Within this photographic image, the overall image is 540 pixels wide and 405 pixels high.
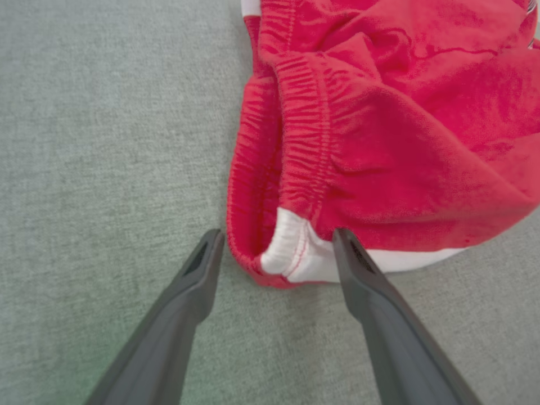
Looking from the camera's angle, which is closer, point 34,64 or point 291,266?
point 291,266

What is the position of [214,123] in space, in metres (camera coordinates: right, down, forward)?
(-0.026, -0.037, 0.128)

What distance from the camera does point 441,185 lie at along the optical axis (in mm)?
94

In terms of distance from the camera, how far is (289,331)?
10.1 cm

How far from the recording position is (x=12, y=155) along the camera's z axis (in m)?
0.102

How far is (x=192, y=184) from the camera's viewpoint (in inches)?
4.45

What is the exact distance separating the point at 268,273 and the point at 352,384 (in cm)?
5.2

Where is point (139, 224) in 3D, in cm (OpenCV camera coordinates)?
(-4.8, 0.8, 10.2)

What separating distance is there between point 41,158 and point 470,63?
0.656ft

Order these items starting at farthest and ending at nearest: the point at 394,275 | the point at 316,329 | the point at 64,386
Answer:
the point at 394,275, the point at 316,329, the point at 64,386

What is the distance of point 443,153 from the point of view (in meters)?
0.091

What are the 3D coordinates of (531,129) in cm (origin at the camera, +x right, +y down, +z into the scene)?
(14.8, -4.1, 15.1)

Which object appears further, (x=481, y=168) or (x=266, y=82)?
(x=266, y=82)

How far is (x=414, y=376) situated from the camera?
0.055 m

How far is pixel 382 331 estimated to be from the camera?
2.57 inches

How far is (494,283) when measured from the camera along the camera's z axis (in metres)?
0.138

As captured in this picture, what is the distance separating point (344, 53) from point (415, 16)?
0.067 m

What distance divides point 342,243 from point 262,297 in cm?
3.7

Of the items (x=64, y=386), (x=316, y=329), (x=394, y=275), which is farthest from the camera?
(x=394, y=275)

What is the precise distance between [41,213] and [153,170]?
0.133 ft

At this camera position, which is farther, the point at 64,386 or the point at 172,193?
the point at 172,193

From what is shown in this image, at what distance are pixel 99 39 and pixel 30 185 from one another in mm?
89

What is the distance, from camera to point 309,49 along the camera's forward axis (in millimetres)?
125
